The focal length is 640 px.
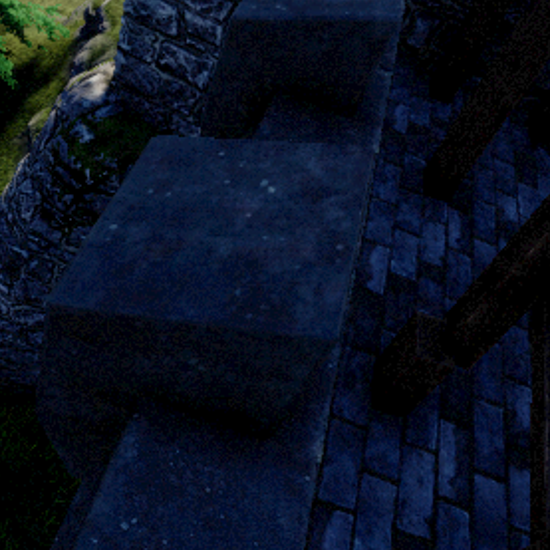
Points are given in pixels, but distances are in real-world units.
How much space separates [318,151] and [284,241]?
0.73m

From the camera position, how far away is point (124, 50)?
9.79 m

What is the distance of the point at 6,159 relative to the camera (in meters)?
16.3

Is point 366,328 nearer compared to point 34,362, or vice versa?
point 366,328

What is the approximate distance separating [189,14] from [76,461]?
6934mm

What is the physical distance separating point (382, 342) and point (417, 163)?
2.55 metres

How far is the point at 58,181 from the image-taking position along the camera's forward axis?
10898 millimetres

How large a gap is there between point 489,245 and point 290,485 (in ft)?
13.5

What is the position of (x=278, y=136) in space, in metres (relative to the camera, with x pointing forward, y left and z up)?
(4.87, -0.03, 1.11)

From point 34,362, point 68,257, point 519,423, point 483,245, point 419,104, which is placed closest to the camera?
point 519,423

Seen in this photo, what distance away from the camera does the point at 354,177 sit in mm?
3285

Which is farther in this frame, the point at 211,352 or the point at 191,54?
the point at 191,54

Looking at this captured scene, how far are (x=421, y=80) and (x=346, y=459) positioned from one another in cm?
543

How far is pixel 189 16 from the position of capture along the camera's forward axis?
8.94 m

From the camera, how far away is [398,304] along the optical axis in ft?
18.5

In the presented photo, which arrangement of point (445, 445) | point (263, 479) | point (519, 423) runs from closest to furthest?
point (263, 479) → point (445, 445) → point (519, 423)

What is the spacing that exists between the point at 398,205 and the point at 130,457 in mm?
4200

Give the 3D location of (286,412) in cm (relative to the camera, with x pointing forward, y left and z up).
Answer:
(313, -6, -63)

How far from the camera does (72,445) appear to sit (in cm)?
390

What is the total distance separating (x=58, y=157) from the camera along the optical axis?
10725 mm

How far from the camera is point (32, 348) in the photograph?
13.8 meters

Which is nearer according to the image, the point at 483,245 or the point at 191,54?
the point at 483,245

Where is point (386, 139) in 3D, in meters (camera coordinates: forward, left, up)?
(7.13, -1.28, 1.57)
